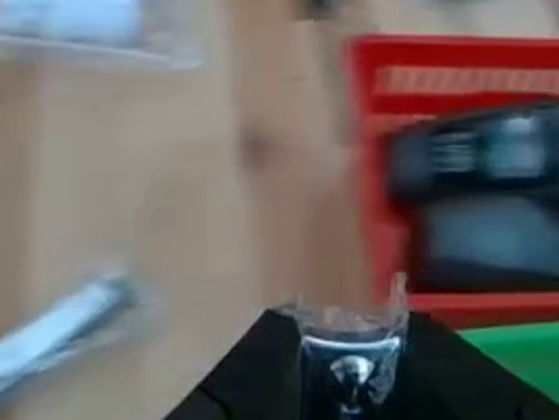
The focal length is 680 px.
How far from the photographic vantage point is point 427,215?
0.780 ft

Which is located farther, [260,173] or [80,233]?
[260,173]

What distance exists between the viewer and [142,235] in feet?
0.879

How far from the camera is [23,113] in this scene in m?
0.294

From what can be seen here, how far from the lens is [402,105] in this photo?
281mm

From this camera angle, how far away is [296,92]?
1.032 ft

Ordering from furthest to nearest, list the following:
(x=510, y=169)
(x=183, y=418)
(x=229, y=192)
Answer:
(x=229, y=192)
(x=510, y=169)
(x=183, y=418)

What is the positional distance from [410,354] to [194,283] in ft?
0.592

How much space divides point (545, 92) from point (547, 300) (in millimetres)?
111

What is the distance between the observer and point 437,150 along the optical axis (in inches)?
10.57

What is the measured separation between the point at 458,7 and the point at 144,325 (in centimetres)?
23.5

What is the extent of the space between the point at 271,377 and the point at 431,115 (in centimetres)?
22.5

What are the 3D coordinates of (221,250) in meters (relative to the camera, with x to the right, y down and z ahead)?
(-0.023, 0.016, 0.268)

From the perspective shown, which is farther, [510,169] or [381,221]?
[510,169]

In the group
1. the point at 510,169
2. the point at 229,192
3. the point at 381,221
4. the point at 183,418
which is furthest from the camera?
the point at 229,192

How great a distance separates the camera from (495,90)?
0.917ft

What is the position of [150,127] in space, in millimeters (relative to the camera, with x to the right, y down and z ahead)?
(-56, -36, 296)

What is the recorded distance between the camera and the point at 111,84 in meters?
0.307

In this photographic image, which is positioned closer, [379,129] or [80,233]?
[80,233]

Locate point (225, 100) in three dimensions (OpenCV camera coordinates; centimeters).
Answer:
(-2.5, -5.0, 30.8)

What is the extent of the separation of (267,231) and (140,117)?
0.260 feet

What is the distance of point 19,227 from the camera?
26.5 cm

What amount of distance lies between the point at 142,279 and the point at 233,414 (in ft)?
0.643
